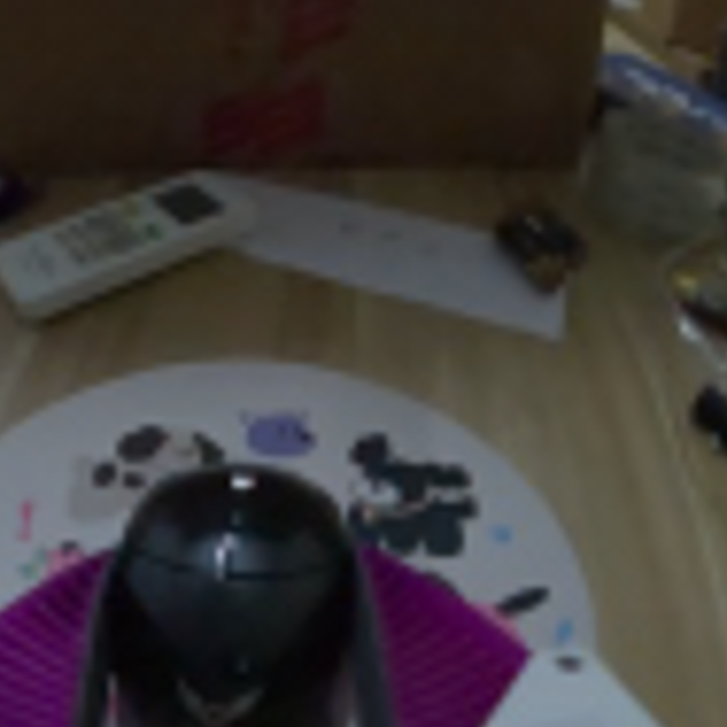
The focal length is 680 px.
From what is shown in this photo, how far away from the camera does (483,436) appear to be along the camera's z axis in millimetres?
267

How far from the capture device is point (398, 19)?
354 millimetres

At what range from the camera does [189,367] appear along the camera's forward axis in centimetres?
27.5

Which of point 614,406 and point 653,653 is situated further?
point 614,406

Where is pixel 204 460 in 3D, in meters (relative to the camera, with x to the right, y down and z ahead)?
(-0.056, 0.036, 0.240)

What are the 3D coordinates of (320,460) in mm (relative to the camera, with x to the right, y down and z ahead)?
(-15, 35, 246)

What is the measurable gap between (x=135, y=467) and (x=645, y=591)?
0.192 m

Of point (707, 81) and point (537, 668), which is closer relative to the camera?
point (537, 668)

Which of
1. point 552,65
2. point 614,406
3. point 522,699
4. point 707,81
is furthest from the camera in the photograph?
point 707,81

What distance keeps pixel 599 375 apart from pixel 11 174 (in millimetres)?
357

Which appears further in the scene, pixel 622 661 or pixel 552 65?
pixel 552 65

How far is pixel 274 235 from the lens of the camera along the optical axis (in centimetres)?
35.8

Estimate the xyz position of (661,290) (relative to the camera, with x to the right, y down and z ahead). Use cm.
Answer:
(17.0, -3.7, 35.3)

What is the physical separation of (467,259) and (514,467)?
136 millimetres

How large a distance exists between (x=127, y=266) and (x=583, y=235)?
0.259 m

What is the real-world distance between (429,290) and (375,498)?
13.1cm

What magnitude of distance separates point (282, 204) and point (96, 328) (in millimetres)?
141

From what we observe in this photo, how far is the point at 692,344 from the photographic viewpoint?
320mm

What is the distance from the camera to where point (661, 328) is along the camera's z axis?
1.076 feet

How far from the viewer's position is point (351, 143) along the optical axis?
0.407 m

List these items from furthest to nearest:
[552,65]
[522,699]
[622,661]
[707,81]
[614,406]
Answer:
[707,81]
[552,65]
[614,406]
[622,661]
[522,699]

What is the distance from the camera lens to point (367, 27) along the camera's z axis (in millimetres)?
355

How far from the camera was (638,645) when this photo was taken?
0.203 m
